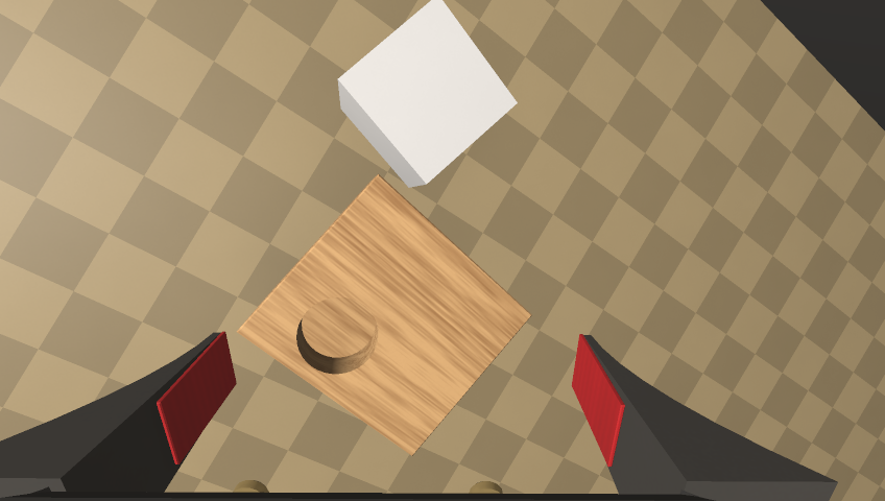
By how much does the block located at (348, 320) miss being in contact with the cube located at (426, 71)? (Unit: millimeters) approximately 10 millimeters
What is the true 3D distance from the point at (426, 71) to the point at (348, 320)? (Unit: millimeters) approximately 95 millimeters
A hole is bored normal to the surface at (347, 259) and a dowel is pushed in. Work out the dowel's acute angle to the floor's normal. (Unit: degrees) approximately 0 degrees
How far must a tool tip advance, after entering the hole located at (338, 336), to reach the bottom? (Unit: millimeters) approximately 15 millimeters
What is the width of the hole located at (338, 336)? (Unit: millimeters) approximately 27 millimeters
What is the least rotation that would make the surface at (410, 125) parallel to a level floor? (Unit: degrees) approximately 0 degrees
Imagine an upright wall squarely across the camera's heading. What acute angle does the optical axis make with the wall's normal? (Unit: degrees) approximately 75 degrees
